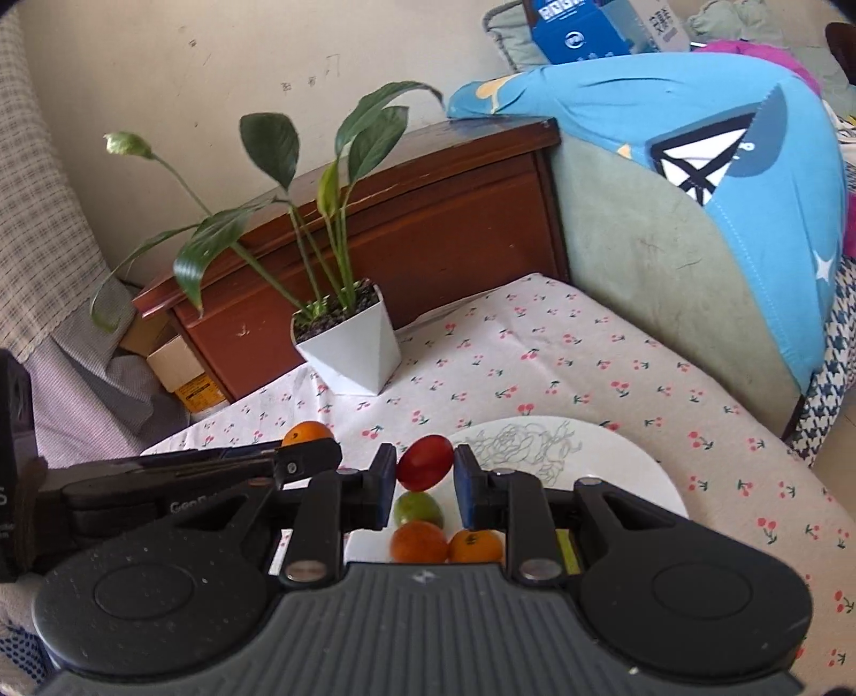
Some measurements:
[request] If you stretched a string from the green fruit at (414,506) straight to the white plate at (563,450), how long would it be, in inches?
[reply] 4.0 in
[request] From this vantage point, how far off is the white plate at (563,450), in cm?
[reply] 24.6 cm
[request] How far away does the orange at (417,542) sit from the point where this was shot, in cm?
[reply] 19.2 cm
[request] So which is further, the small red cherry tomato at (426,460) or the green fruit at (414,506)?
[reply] the green fruit
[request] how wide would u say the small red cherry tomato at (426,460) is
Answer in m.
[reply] 0.016 m
